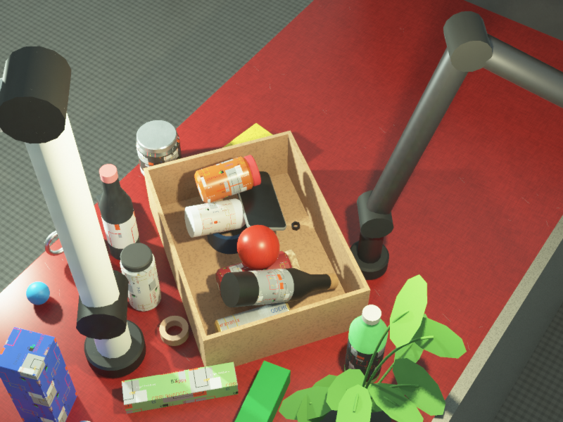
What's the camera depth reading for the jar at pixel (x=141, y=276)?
Maybe 1.52 meters.
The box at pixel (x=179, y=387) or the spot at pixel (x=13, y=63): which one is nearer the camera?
Looks like the spot at pixel (x=13, y=63).
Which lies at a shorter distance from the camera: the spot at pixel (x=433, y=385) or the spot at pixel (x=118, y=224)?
The spot at pixel (x=433, y=385) is in front.
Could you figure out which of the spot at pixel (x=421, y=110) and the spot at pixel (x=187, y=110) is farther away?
The spot at pixel (x=187, y=110) is further away.
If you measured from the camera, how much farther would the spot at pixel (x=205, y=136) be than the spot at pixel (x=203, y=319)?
Looks like 0.29 meters.
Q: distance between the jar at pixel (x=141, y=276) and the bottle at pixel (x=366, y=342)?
Around 0.41 meters.
